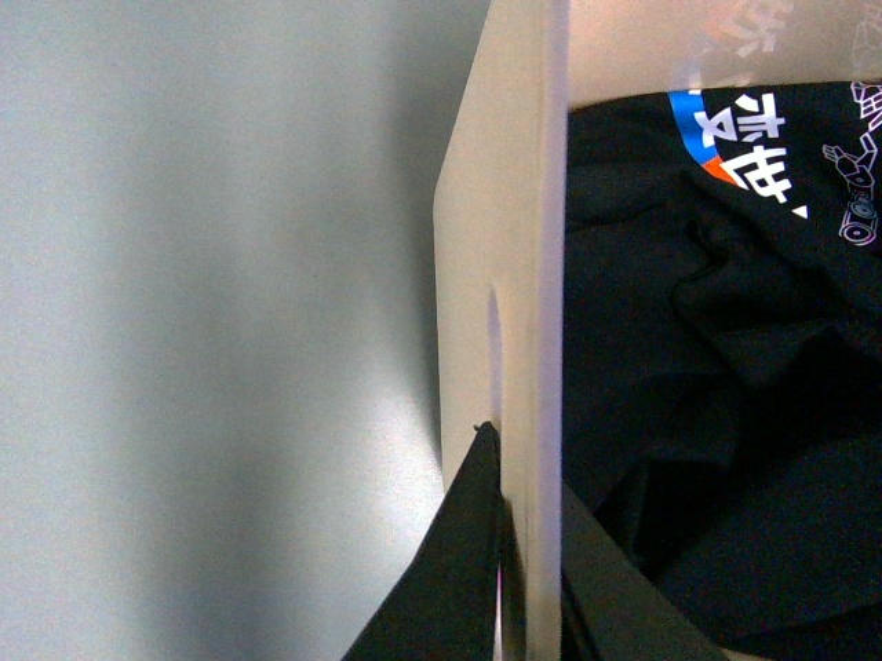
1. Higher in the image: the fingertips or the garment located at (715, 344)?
The garment located at (715, 344)
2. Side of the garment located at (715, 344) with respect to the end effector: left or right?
Right
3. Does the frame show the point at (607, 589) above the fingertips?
No
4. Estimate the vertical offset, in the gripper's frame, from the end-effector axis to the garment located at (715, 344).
Down: 5.7 centimetres
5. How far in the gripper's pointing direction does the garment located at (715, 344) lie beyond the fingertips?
12.9 centimetres
